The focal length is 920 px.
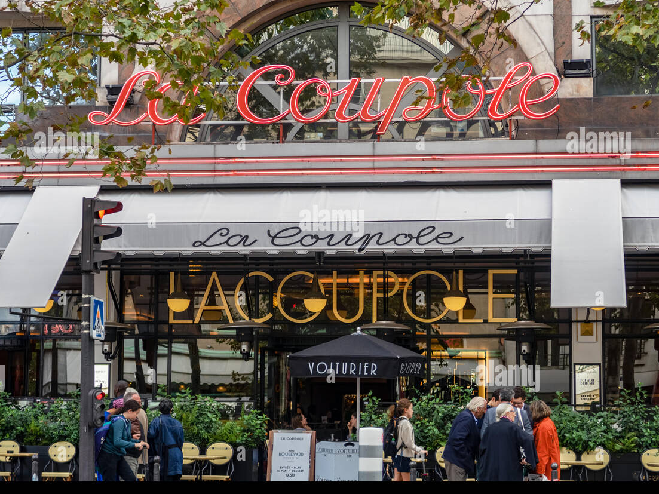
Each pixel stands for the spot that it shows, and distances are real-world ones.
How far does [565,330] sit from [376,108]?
5.30m

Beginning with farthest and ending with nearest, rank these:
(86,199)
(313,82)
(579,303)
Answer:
(313,82), (579,303), (86,199)

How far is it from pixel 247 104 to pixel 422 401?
586 cm

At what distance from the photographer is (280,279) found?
1705 cm

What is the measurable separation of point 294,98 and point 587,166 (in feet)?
17.1

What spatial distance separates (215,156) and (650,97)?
7.81 meters

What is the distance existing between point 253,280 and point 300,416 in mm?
3911

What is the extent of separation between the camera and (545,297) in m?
16.6

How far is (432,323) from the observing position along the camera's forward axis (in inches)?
660

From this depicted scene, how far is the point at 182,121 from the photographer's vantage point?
40.1 ft

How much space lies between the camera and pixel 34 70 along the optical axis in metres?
11.9

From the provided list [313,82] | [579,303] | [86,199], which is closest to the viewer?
[86,199]

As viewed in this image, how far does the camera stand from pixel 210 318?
56.0 ft

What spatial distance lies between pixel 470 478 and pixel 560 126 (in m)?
6.47

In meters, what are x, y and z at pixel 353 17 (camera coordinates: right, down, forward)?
(0.47, -4.37, 17.40)

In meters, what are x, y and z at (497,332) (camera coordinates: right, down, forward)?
(3.03, 1.54, 16.54)

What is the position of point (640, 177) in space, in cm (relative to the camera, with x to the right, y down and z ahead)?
(532, -120, 1567)

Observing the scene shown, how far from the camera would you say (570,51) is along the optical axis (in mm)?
16498

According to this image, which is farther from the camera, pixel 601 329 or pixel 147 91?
pixel 601 329

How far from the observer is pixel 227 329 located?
1650cm

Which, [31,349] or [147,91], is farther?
[31,349]

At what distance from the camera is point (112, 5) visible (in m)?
11.9

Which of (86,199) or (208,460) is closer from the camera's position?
(86,199)
